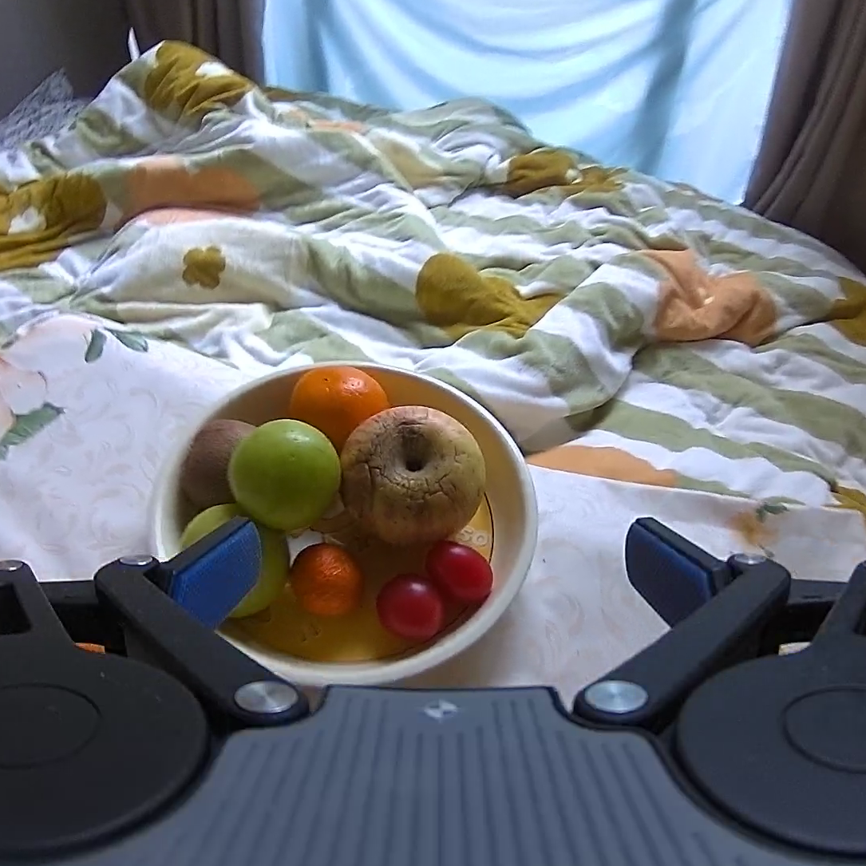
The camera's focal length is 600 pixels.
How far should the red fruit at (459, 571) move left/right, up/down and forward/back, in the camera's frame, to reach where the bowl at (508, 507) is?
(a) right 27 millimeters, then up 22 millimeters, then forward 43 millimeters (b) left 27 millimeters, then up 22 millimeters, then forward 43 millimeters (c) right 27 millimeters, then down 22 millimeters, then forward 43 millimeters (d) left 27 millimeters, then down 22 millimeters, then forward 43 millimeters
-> a
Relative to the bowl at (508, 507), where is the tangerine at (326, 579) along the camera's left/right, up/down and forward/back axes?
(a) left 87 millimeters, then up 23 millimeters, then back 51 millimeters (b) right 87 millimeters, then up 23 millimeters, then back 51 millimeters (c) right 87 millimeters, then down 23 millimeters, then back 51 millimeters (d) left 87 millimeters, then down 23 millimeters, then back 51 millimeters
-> d
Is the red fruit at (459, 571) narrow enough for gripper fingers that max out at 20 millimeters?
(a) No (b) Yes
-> a
